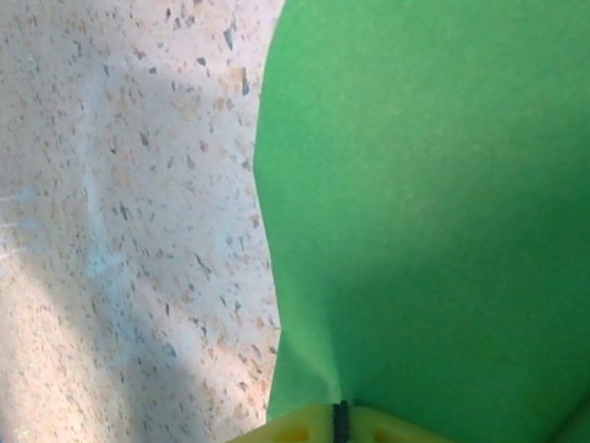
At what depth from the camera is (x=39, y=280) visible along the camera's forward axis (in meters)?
0.237

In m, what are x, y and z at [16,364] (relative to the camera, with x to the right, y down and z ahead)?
(-0.151, 0.078, 0.316)

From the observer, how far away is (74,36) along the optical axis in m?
0.156

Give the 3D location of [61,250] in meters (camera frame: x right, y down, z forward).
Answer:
(-0.082, 0.010, 0.205)

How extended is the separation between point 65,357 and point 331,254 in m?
0.182

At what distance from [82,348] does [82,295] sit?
25 mm

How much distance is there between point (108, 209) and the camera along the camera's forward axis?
0.161m

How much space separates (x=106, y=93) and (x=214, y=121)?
51mm

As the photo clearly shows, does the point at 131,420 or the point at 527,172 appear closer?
the point at 527,172

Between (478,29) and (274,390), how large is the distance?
0.076 m

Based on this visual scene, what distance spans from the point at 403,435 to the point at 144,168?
0.293 ft

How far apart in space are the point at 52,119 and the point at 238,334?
4.20 inches

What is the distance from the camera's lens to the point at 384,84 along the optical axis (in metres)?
0.072

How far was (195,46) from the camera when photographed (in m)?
0.109

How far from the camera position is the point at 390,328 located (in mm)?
80

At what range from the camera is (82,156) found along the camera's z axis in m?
0.169

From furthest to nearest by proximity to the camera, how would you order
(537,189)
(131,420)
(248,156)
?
1. (131,420)
2. (248,156)
3. (537,189)

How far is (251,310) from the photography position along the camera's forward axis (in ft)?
0.369

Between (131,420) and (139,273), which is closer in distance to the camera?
(139,273)

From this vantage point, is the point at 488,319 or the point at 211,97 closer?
the point at 488,319

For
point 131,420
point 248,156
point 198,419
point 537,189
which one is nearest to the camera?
point 537,189

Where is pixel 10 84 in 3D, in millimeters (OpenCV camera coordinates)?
(-103, -50, 212)

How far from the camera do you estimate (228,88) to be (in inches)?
4.07
